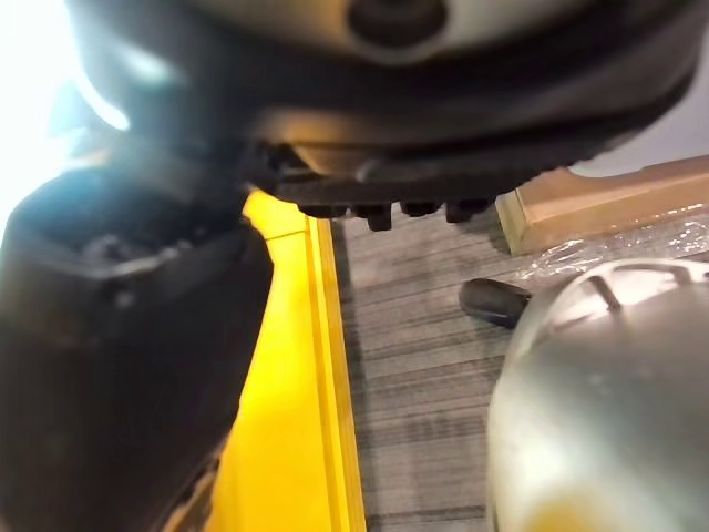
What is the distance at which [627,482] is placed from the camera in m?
0.141

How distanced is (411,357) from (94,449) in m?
0.588

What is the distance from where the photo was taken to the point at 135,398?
3.10 inches

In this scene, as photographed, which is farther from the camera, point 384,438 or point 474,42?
point 384,438

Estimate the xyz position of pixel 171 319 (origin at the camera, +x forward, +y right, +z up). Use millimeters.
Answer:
(74, -41, -10)

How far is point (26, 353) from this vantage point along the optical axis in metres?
0.075

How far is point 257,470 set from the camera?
0.444 metres

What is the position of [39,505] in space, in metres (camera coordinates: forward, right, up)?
(0.067, -0.066, -0.048)

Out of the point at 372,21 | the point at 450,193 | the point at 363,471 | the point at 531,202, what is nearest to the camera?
the point at 372,21

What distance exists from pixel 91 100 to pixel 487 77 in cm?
6.0

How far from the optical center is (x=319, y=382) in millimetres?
435

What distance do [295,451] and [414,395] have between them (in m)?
0.266

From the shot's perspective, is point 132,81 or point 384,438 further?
point 384,438

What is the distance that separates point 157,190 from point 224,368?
0.167 feet

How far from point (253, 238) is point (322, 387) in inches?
14.41

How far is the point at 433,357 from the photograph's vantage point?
627mm

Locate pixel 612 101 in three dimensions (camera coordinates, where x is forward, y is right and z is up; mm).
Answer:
(53, 40, 27)

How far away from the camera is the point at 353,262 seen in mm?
701

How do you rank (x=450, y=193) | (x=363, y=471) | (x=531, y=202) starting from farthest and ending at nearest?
(x=363, y=471)
(x=531, y=202)
(x=450, y=193)

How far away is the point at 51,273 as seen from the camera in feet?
0.181

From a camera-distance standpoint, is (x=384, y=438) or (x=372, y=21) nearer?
(x=372, y=21)

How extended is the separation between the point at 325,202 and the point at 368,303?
618 mm

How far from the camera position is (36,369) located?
7.7 cm
